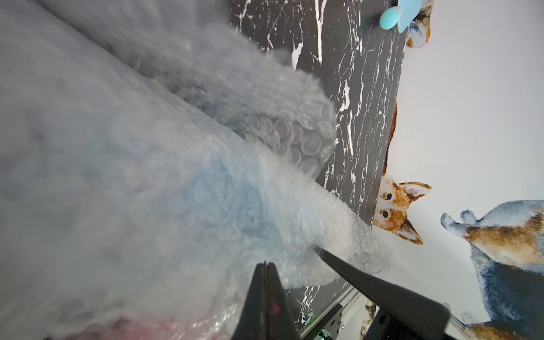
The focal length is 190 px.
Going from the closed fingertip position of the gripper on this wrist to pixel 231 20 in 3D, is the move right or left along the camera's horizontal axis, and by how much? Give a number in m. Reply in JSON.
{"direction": "left", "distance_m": 0.025}

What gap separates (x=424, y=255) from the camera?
1.553 ft

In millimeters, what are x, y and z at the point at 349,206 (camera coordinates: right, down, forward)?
(160, 73, 362)

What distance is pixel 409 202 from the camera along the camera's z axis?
0.498 metres

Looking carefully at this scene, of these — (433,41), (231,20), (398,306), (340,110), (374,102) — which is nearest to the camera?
(398,306)

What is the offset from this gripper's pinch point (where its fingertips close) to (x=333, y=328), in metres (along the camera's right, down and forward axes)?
(0.138, 0.258, 0.290)

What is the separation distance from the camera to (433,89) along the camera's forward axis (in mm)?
471

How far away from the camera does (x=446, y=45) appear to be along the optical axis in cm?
45.8

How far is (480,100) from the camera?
0.417 metres

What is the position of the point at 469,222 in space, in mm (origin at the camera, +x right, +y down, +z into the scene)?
(454, 117, 422)

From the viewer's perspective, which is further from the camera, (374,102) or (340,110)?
(374,102)

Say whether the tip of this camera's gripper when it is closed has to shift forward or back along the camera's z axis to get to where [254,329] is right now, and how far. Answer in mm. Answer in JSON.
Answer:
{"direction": "back", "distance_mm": 36}

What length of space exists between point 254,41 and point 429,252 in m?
0.594

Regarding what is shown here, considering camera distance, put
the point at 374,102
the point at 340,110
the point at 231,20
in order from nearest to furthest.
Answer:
1. the point at 231,20
2. the point at 340,110
3. the point at 374,102

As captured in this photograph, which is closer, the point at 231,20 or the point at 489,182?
the point at 231,20

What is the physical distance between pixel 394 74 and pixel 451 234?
0.368 m

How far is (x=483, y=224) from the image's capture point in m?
0.407

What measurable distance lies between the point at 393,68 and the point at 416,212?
0.338 metres

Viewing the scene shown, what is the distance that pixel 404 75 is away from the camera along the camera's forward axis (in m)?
0.514

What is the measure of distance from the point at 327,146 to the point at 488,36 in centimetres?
48.4

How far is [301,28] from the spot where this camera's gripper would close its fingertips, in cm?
21.0

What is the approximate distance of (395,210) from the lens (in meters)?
0.520

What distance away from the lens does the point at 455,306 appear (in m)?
0.433

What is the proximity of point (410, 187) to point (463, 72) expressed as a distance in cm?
27.3

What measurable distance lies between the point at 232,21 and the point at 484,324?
69.0 centimetres

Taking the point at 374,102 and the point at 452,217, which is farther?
the point at 452,217

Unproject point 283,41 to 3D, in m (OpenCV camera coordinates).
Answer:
(0.017, -0.110, 0.181)
